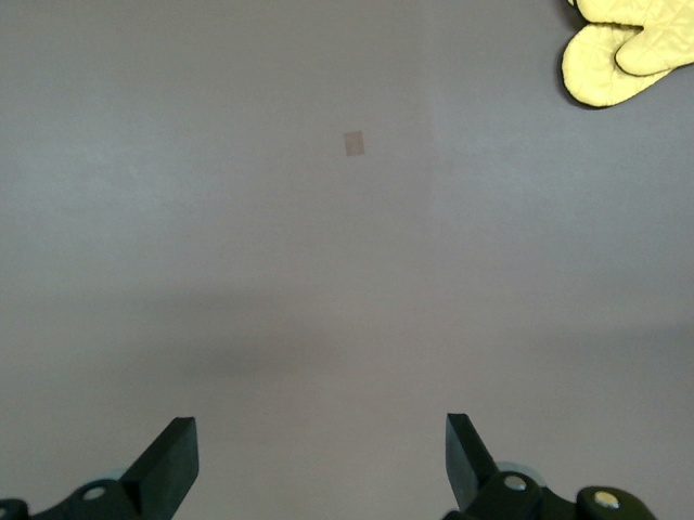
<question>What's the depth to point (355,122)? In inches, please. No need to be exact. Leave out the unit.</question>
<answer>21</answer>
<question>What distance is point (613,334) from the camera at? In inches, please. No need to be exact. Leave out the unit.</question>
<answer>22</answer>
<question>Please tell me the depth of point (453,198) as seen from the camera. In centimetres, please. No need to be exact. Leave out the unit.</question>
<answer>54</answer>
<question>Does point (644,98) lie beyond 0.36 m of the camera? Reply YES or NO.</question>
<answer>YES</answer>
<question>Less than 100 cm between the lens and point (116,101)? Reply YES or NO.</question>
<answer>YES</answer>
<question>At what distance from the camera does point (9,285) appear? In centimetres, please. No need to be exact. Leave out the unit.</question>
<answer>58</answer>
